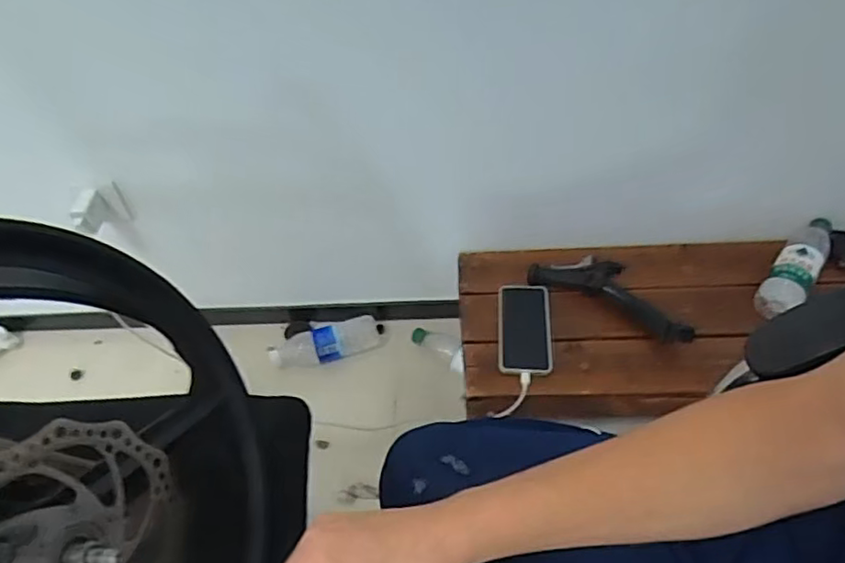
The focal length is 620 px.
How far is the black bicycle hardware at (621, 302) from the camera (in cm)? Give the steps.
Opposite edges: (532, 265), (695, 335)
Physical size across the line of sight ~ 29.2 cm
Apparent size = sqrt((695 - 532)**2 + (335 - 265)**2) = 177 px
Distance from the camera = focal length * physical size / apparent size = 620 * 29.2 / 177 = 102.3 cm
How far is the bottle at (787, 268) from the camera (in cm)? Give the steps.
Opposite edges: (827, 219), (767, 319)
Physical size across the line of sight ~ 19.0 cm
Apparent size = sqrt((827 - 767)**2 + (319 - 219)**2) = 117 px
Distance from the camera = focal length * physical size / apparent size = 620 * 19.0 / 117 = 100.7 cm
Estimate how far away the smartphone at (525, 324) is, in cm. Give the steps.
Opposite edges: (524, 285), (525, 373)
Physical size across the line of sight ~ 14.0 cm
Apparent size = sqrt((525 - 524)**2 + (373 - 285)**2) = 88 px
Distance from the camera = focal length * physical size / apparent size = 620 * 14.0 / 88 = 98.6 cm
